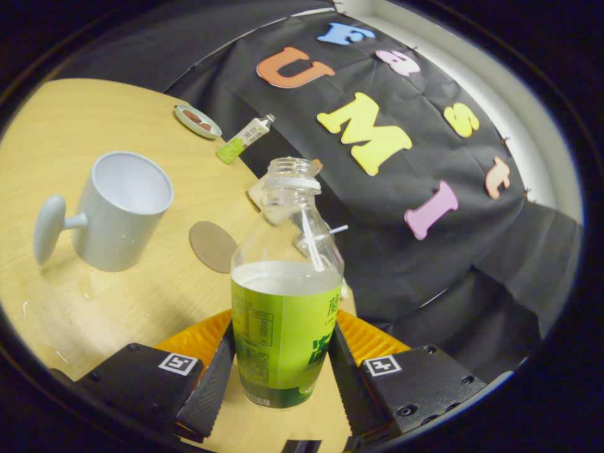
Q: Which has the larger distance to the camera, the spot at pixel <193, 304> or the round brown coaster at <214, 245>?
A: The round brown coaster at <214, 245> is the farther one.
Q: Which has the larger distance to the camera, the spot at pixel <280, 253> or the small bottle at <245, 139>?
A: The small bottle at <245, 139> is the farther one.
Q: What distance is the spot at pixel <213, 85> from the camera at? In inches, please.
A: About 25.2 in from the camera.
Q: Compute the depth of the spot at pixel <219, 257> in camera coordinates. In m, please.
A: I'd say 0.297 m.
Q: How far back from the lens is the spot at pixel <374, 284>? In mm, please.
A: Depth: 832 mm.
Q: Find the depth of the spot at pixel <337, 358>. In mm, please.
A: The spot at pixel <337, 358> sits about 86 mm away.
